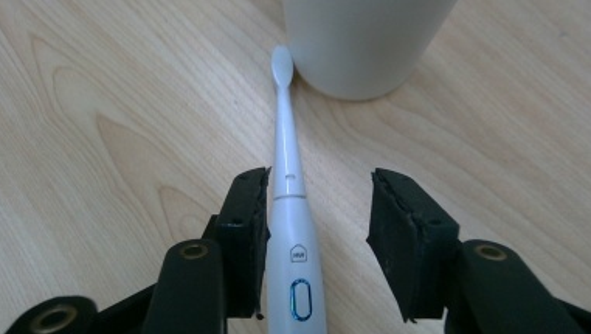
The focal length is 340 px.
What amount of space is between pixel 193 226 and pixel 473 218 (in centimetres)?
13.7

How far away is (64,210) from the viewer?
171mm

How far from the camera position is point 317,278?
0.143m

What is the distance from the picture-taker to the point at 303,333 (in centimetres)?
13.3

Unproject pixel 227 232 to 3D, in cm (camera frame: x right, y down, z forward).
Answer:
(-1.4, 1.4, 7.1)

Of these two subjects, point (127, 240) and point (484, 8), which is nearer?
point (127, 240)

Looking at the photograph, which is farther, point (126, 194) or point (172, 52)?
point (172, 52)

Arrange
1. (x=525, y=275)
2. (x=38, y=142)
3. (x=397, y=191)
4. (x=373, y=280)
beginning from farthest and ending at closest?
1. (x=38, y=142)
2. (x=373, y=280)
3. (x=397, y=191)
4. (x=525, y=275)

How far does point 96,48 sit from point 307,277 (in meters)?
0.176

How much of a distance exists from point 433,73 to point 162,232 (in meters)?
0.164

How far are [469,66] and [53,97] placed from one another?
0.231m

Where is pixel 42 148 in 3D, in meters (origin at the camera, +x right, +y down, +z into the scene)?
(-0.138, -0.010, 0.181)

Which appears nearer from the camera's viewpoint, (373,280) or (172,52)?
(373,280)

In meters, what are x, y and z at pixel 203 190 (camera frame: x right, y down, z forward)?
(-0.047, 0.012, 0.171)

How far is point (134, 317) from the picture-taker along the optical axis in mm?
64

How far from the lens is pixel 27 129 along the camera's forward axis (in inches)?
7.25

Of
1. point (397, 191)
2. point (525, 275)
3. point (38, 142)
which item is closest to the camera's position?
point (525, 275)

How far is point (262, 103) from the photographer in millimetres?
182

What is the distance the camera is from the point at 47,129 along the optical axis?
18.4cm

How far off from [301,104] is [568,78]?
0.140 metres

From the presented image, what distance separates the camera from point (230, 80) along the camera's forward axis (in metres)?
0.187

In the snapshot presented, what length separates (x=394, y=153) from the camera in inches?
6.77
